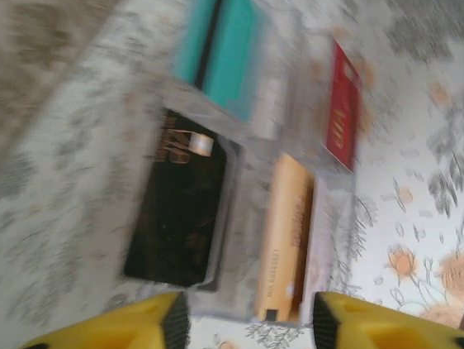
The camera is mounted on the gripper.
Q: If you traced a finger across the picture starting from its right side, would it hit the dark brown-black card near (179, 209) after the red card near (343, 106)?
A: Yes
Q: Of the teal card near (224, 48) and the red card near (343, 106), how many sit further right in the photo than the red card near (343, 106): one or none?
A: None
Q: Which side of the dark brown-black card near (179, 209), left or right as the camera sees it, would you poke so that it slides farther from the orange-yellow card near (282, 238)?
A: Right
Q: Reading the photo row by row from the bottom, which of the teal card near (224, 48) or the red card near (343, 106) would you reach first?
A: The red card
